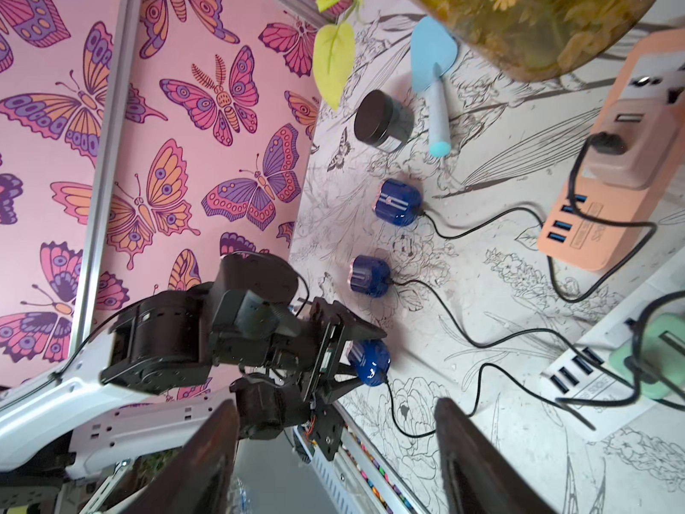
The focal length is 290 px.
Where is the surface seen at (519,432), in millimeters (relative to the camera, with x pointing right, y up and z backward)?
(162, -150, -272)

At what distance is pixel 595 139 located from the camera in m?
0.17

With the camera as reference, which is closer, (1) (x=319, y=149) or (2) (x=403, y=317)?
(2) (x=403, y=317)

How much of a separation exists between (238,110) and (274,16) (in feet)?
0.73

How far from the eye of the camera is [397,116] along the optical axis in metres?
0.41

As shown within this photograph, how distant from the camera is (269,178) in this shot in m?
0.75

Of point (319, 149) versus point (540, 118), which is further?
point (319, 149)

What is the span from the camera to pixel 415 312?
383 millimetres

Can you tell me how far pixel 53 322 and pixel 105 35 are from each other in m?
0.54

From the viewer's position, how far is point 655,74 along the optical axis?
20.3cm

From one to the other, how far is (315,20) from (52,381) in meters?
0.82

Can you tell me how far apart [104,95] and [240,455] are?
881 millimetres

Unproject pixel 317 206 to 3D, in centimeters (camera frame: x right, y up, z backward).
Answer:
(-5.8, 10.5, -64.2)

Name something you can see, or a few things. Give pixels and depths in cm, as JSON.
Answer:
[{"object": "orange power strip", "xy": [598, 246], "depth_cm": 21.6}]

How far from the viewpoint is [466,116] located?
358 mm

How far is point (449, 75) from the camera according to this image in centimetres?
38.5

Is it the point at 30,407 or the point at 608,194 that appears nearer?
the point at 608,194

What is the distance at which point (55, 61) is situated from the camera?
499 millimetres
